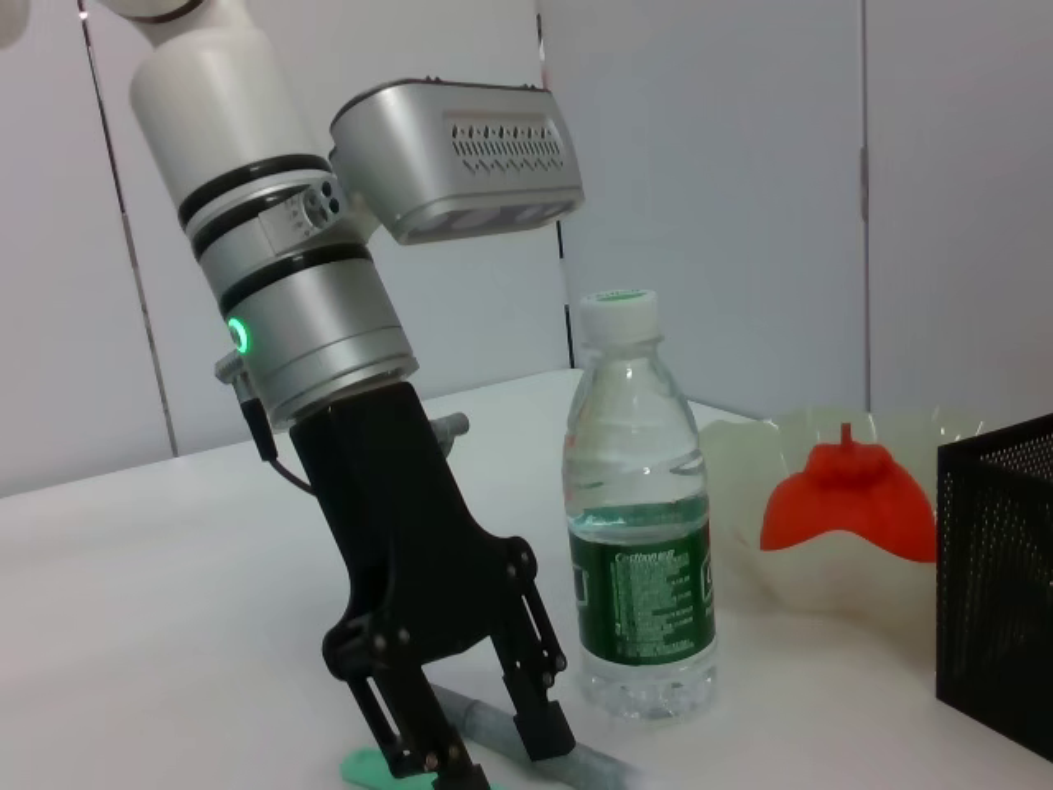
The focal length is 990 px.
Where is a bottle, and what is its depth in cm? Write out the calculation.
Position in the image: (634, 469)
Edge pixels: (617, 292), (656, 719)
Size in the image = sqrt((656 - 617)**2 + (719 - 292)**2) = 429 px
Real size ~ 18.3 cm
Distance = focal length * real size / size in the image = 990 * 18.3 / 429 = 42.2 cm
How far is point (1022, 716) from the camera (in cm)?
38.3
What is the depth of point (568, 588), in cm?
56.1
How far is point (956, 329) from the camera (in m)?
0.635
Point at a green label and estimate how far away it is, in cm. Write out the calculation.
Position in the image: (645, 596)
Edge pixels: (578, 599), (712, 584)
Size in the image = sqrt((712 - 578)**2 + (599 - 584)**2) = 135 px
Real size ~ 5.7 cm
Distance = focal length * real size / size in the image = 990 * 5.7 / 135 = 41.8 cm
